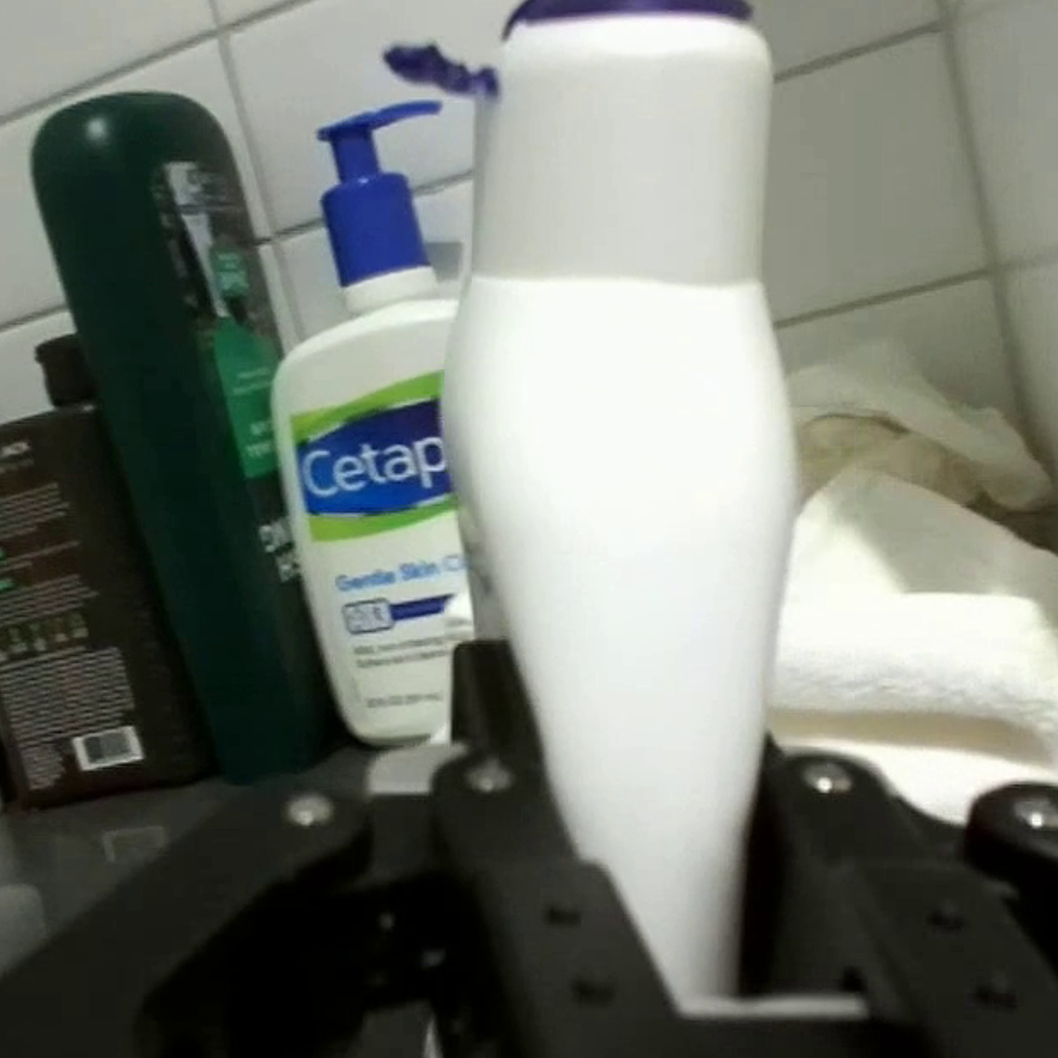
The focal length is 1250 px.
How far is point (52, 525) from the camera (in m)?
0.434
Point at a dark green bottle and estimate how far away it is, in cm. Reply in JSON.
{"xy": [137, 180], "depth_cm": 38.8}
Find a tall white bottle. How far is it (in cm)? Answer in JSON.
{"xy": [616, 388], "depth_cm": 12.4}
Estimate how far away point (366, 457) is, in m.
0.398
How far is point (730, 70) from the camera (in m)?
0.122
